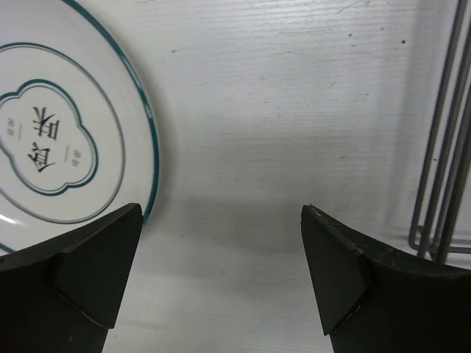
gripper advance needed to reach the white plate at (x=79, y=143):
7.2cm
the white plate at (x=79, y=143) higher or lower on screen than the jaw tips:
higher
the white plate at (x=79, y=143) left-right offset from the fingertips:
left 10.7cm
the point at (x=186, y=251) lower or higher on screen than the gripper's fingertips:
lower
